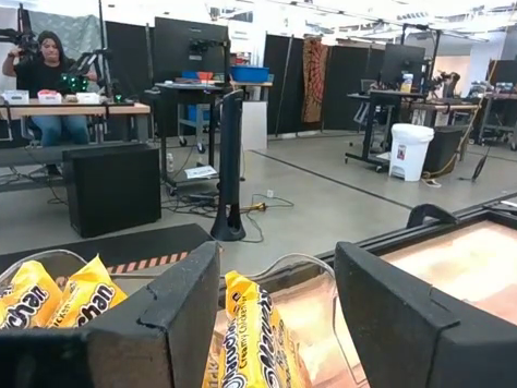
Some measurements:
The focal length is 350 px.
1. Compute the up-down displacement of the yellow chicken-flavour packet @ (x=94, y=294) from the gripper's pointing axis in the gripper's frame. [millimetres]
Down by 102 mm.
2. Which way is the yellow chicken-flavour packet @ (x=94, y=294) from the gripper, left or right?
Left.
